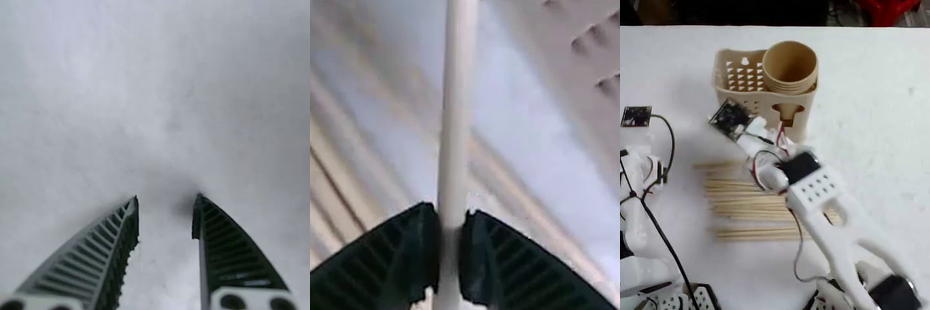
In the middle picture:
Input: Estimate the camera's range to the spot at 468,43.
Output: 4.9 in.
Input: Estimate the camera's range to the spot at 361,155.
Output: 8.3 in.
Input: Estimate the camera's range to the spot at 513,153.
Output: 8.6 in.
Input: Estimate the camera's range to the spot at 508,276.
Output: 4.3 in.
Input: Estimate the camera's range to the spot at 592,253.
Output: 8.8 in.
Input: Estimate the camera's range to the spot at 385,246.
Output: 4.7 in.
